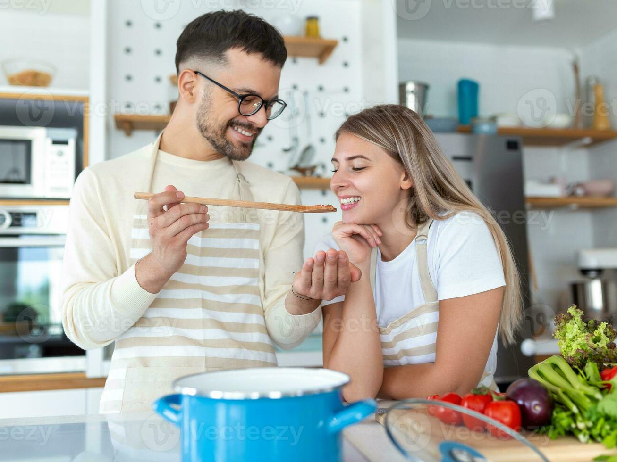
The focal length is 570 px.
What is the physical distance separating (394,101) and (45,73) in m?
1.57

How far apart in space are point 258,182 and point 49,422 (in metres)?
0.80

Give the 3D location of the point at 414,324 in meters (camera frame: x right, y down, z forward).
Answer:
(0.24, 0.21, 1.32)

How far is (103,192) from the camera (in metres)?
1.33

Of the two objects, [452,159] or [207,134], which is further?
[452,159]

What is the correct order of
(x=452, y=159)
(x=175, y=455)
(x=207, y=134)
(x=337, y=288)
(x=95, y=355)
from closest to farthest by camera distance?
(x=175, y=455) → (x=337, y=288) → (x=207, y=134) → (x=95, y=355) → (x=452, y=159)

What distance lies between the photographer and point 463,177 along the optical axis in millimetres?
2865

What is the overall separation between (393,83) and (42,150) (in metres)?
1.56

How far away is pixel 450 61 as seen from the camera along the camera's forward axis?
3.63 meters

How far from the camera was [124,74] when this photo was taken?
9.11 ft

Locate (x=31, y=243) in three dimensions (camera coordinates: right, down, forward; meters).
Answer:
(-1.12, 0.05, 2.33)

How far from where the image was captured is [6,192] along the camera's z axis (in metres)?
2.36

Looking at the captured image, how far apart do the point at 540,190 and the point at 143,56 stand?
2.30 meters

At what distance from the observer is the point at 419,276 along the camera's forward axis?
1.36 meters

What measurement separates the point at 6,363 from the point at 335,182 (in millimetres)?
1651

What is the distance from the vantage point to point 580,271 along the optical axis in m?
3.27

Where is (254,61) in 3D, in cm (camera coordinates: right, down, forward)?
(-13, -41, 140)

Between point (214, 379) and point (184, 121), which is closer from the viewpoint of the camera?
point (214, 379)

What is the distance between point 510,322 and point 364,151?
57cm

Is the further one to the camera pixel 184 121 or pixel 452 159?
pixel 452 159

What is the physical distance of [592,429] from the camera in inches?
25.0

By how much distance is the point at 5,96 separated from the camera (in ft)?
7.86

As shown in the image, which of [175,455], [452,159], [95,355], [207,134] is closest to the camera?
[175,455]
